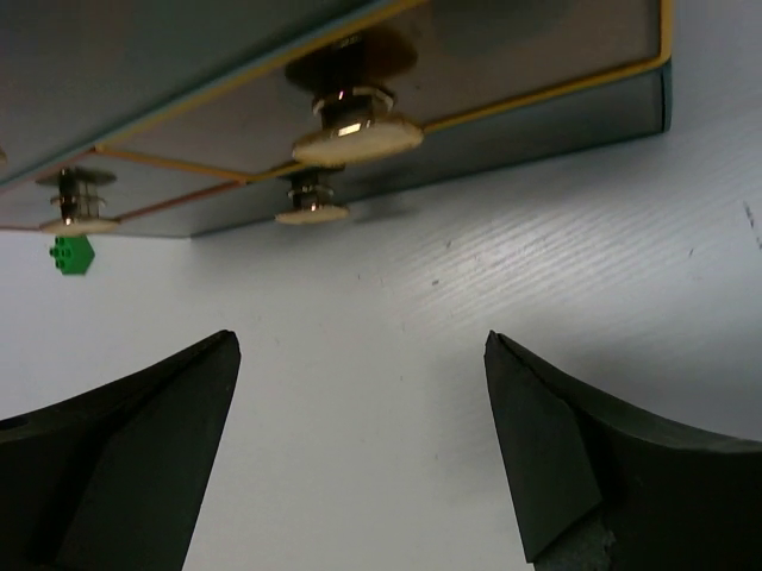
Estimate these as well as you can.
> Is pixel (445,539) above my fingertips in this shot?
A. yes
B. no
B
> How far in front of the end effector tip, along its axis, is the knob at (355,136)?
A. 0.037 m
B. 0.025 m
A
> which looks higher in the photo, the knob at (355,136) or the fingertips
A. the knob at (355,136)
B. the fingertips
A
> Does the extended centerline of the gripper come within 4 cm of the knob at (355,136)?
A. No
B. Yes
A
